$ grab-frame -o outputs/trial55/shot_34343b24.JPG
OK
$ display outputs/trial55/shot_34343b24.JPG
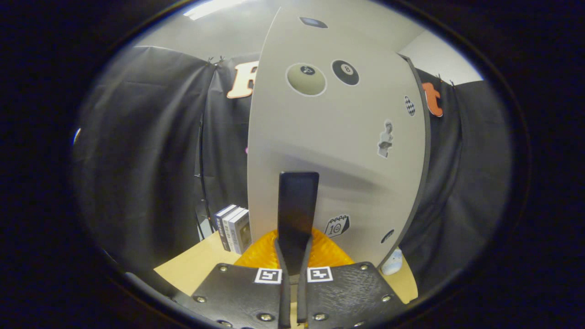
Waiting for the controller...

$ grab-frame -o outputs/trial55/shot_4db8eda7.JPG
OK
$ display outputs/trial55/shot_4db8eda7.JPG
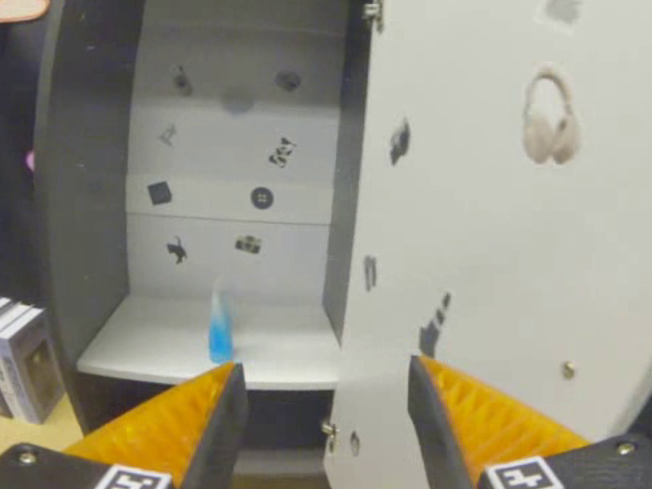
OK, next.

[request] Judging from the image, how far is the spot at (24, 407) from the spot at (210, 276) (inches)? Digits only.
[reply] 19.0
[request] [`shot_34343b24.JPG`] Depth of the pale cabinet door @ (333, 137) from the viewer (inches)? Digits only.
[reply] 4.8
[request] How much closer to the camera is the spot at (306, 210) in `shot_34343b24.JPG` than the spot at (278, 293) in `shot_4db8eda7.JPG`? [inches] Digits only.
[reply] 26.1
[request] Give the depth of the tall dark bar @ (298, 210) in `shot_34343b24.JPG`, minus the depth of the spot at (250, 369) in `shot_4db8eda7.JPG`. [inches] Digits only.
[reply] -15.9
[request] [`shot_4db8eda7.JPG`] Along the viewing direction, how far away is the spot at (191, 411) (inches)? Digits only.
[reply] 4.5
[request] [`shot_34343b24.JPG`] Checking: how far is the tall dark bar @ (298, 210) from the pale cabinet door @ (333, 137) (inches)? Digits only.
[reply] 2.9
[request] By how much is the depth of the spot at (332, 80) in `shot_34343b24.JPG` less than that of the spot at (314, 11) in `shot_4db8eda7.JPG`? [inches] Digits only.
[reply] 21.0
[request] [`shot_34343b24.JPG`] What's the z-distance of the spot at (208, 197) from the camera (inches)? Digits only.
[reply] 31.0
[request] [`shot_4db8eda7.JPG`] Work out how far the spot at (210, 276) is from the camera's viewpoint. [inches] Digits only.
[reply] 29.4
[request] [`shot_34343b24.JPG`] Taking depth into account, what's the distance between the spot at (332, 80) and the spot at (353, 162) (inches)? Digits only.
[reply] 3.6
